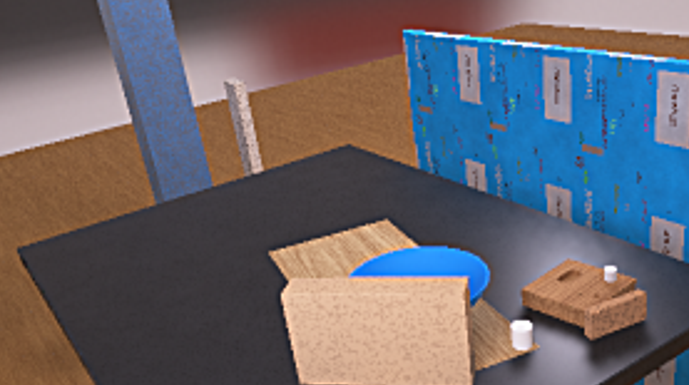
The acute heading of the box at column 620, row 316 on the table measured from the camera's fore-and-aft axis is 73 deg.
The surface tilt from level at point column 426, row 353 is 90 deg.
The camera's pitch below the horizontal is 20 deg.
